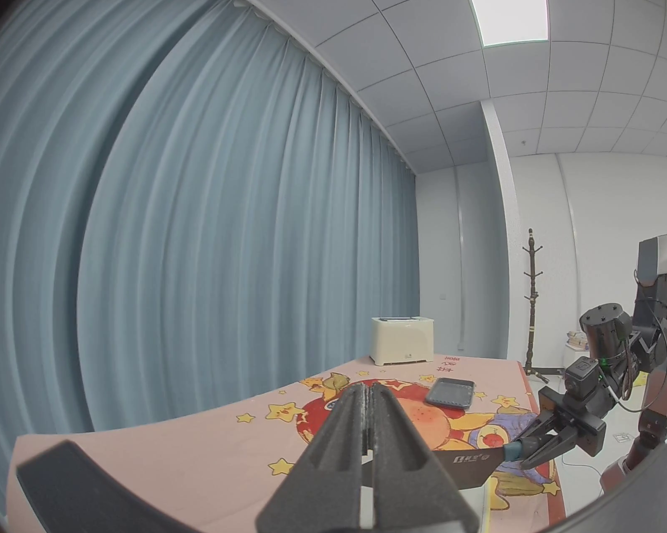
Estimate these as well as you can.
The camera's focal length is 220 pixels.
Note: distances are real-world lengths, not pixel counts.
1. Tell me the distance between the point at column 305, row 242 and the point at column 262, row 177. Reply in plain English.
Around 0.44 m, point to point.
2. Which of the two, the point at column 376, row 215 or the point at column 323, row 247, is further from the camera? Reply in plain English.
The point at column 376, row 215 sits farther back.
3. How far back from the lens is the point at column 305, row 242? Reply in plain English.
It's roughly 1.29 m from the lens.
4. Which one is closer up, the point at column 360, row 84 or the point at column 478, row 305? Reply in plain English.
Looks like the point at column 360, row 84.
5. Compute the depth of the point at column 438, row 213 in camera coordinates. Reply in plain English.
Its depth is about 2.88 m.
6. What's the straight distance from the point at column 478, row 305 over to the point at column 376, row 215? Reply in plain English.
Roughly 1.78 m in a straight line.
